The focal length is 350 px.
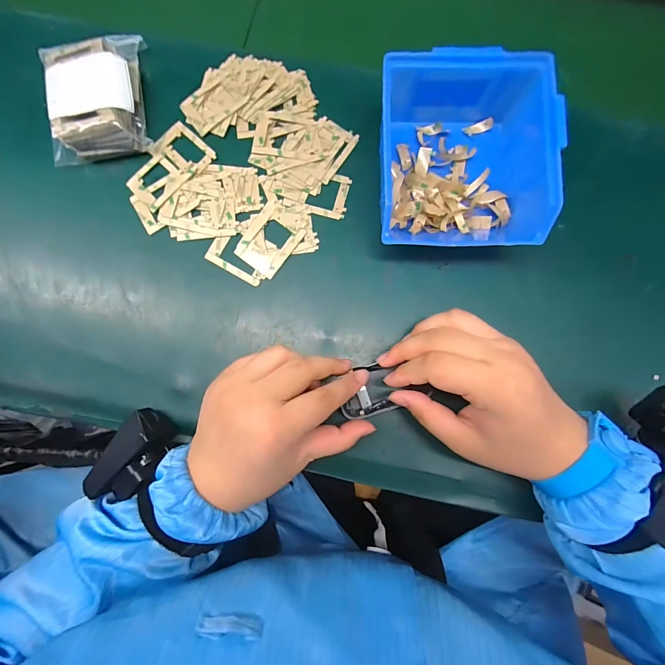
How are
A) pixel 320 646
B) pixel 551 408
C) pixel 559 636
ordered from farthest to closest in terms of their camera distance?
pixel 559 636 → pixel 551 408 → pixel 320 646

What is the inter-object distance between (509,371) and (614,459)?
89 mm

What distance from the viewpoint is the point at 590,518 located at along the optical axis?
21.7cm

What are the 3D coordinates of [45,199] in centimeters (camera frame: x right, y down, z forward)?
(-25.6, -11.9, 31.3)

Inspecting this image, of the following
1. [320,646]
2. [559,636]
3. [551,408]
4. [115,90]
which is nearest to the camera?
[320,646]

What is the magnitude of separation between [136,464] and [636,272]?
428 millimetres

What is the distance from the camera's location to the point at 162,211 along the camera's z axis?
11.97 inches

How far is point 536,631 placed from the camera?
33.7cm

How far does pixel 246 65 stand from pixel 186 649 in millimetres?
425

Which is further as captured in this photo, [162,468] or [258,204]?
[258,204]

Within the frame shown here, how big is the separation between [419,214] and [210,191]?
18.0 cm

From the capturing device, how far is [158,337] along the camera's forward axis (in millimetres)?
292

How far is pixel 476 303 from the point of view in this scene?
0.304 metres

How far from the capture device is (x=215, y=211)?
302 millimetres

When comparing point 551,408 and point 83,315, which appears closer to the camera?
point 551,408

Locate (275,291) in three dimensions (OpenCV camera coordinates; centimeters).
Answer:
(-4.8, -3.4, 29.8)

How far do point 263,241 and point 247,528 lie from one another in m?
0.224

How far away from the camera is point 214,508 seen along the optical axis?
24.3 cm

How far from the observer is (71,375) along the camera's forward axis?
0.292m

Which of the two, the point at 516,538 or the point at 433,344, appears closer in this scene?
the point at 433,344

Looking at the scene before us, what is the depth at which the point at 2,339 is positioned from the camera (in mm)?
295

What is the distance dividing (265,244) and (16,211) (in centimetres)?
22.5

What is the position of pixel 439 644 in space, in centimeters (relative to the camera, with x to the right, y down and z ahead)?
(6.0, 17.6, 19.7)
